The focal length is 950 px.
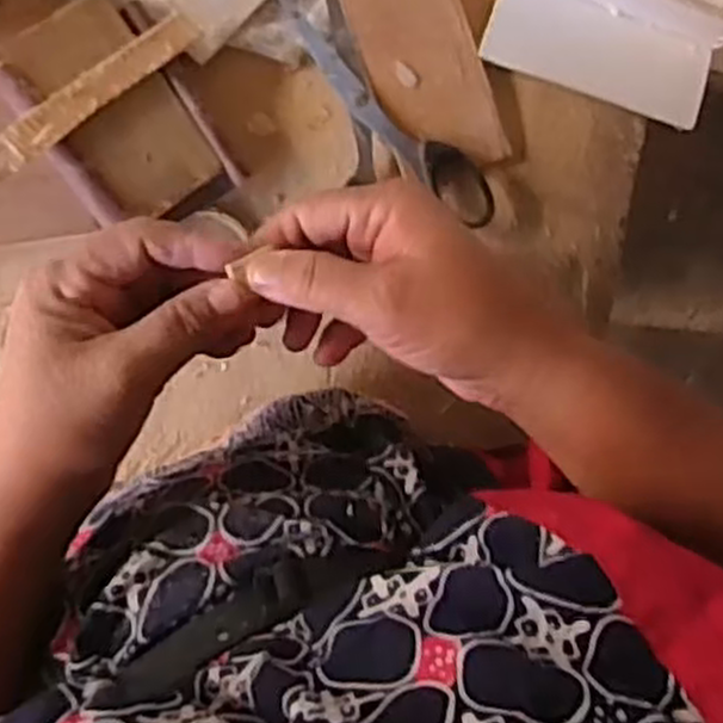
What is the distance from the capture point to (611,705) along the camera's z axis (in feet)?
0.838

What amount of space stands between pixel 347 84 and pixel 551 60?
0.416 ft

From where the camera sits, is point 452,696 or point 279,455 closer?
point 452,696

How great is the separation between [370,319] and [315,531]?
0.087 m

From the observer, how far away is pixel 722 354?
1.380m

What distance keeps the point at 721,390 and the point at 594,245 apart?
0.998 meters

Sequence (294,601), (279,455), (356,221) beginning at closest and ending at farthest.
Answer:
(294,601) < (356,221) < (279,455)

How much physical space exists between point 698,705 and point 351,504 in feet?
0.523

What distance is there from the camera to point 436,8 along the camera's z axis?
1.492 feet

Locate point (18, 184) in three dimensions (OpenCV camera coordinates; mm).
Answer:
(-167, -87, 459)

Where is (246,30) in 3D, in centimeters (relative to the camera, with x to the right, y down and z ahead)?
(-5.8, -16.5, 46.2)

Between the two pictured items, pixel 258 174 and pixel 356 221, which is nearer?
pixel 356 221

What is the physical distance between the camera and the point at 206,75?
1.514ft

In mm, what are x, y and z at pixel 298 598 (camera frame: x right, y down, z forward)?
(-21, 80, 334)

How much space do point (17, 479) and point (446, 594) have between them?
161 millimetres

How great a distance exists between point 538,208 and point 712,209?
3.292ft

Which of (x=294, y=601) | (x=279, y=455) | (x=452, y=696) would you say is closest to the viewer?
(x=452, y=696)

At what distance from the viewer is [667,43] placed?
48.4cm

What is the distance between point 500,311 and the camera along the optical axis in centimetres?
34.6

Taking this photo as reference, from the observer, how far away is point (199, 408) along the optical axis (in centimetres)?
48.7

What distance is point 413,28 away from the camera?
0.456m

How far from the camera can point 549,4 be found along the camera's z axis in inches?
19.85

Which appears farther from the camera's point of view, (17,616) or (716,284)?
(716,284)
